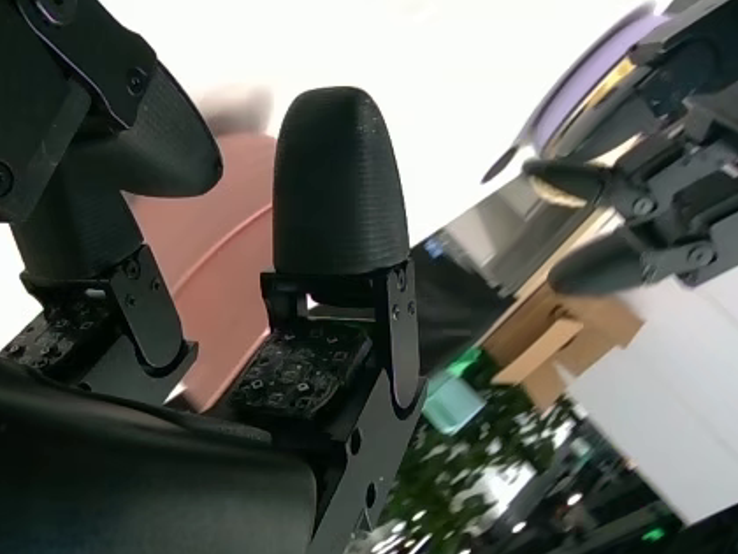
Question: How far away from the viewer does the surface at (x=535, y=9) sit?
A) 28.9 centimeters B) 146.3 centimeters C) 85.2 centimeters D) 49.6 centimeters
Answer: D

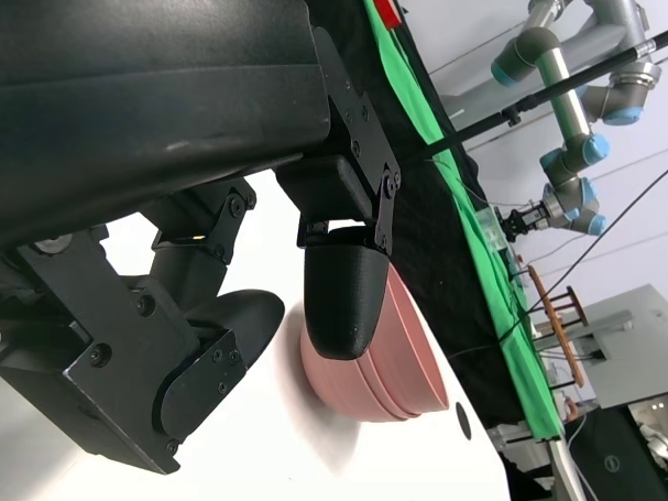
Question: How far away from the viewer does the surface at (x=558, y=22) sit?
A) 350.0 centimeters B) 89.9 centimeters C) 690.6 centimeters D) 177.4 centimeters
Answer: D

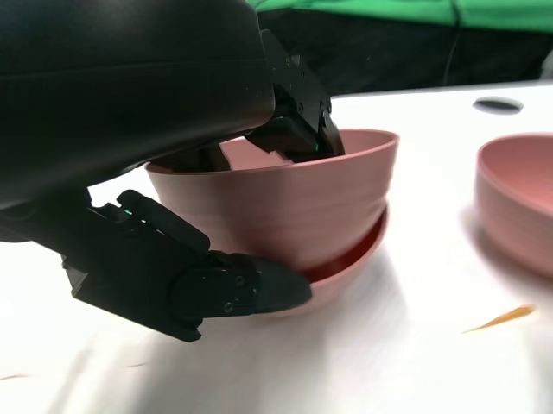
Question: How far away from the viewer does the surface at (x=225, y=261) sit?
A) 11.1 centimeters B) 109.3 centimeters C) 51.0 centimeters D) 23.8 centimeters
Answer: A

